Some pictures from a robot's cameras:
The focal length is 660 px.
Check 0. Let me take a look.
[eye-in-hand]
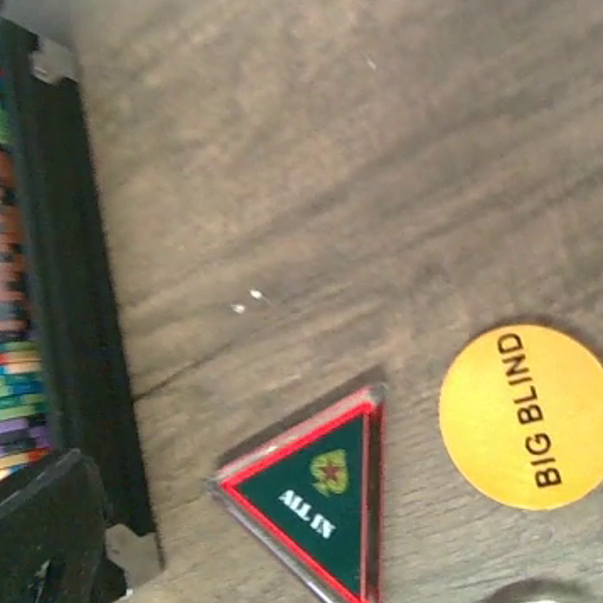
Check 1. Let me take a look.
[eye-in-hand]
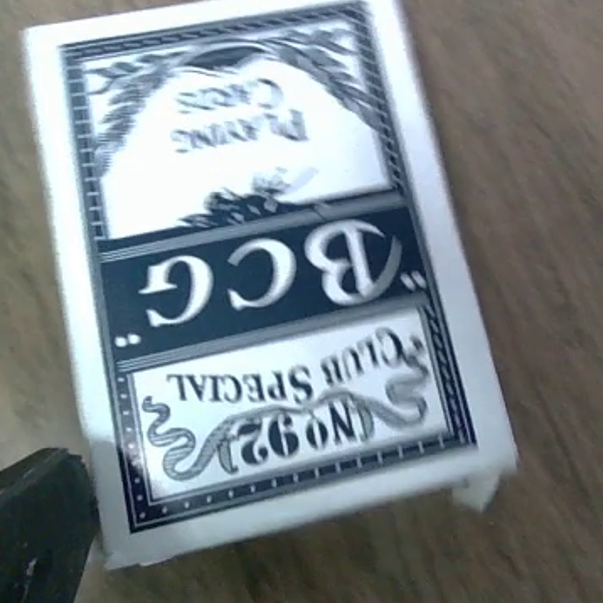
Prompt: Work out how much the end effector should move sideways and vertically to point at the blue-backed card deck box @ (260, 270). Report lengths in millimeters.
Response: 22 to the left, 23 up

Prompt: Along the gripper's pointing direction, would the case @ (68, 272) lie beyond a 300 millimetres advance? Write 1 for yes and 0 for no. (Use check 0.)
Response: 0

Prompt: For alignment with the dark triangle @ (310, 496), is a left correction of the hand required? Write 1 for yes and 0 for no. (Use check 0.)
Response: 1

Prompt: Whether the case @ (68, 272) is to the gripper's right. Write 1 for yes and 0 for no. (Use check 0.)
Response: 0

